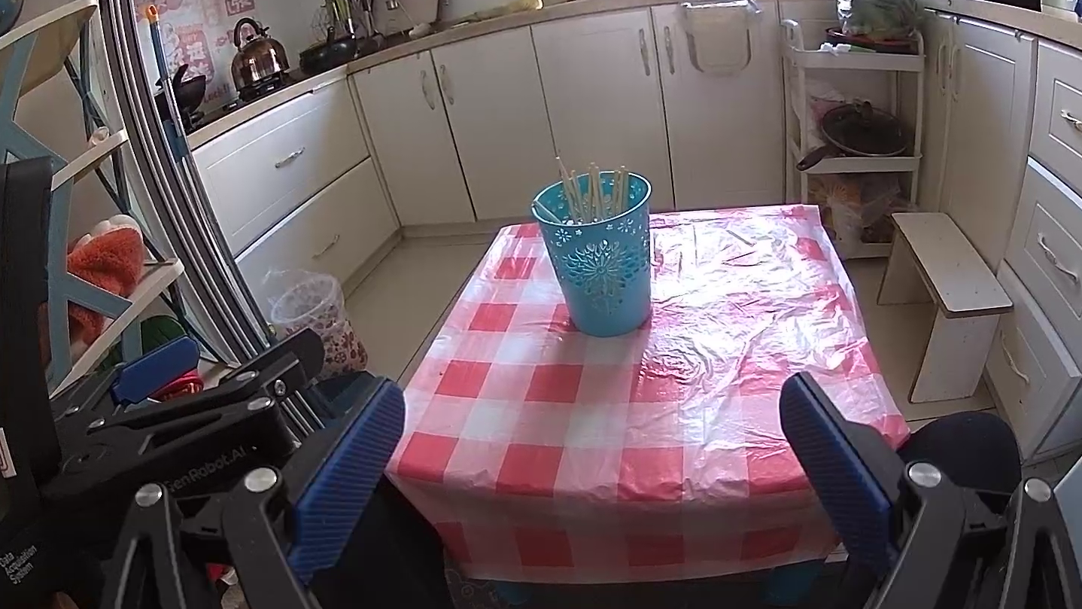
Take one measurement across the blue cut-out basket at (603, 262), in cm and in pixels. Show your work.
Real size ≈ 10.6 cm
Opposite edges: (553, 263), (650, 251)
Size in pixels = √((650 - 553)² + (263 - 251)²) = 98 px
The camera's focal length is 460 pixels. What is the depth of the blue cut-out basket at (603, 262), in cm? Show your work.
Depth = focal length · real size / size in pixels = 460 · 10.6 / 98 = 49.8 cm
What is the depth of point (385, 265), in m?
1.704
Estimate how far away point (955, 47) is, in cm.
73.8
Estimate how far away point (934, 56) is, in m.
0.840
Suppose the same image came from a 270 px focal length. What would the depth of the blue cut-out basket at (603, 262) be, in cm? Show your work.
Depth = focal length · real size / size in pixels = 270 · 10.6 / 98 = 29.2 cm
